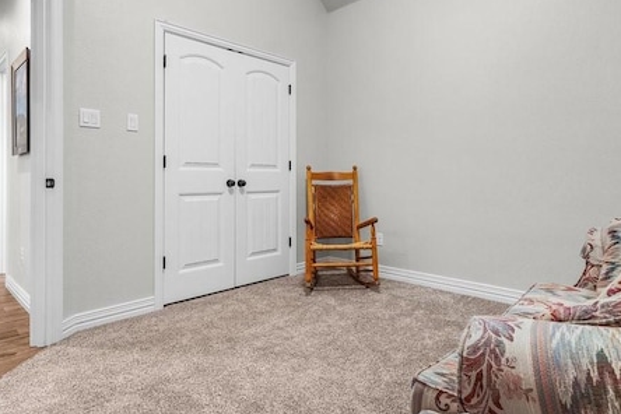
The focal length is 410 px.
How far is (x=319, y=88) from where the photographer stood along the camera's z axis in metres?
3.96

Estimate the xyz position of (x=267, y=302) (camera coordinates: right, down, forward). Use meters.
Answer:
(-0.30, 0.68, 2.99)

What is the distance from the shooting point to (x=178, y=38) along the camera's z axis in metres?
2.92

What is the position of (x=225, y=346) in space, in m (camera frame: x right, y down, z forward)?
(-0.44, 0.73, 2.24)

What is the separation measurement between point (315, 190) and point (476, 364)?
314cm

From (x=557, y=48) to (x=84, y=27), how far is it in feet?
9.76

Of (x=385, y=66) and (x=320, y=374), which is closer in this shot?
(x=320, y=374)

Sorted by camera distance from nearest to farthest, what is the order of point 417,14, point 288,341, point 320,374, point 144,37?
point 320,374 → point 288,341 → point 144,37 → point 417,14

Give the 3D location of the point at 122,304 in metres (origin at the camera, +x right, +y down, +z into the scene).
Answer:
(-1.19, 0.61, 2.71)

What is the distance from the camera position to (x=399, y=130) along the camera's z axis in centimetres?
347

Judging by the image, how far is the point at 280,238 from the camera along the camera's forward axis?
372cm

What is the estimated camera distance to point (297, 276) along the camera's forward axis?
378cm

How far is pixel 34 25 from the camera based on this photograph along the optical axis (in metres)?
2.30

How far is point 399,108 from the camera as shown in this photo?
345cm

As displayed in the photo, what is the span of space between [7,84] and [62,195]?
2.03m

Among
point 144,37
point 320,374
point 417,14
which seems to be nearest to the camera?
point 320,374

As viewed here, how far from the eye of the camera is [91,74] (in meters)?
2.48

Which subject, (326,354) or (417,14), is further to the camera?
(417,14)

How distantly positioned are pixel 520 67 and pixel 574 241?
1218 millimetres

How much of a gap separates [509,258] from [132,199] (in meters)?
2.62

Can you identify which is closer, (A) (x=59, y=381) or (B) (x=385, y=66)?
(A) (x=59, y=381)

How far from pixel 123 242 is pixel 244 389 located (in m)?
1.41

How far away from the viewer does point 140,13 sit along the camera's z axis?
2692 millimetres
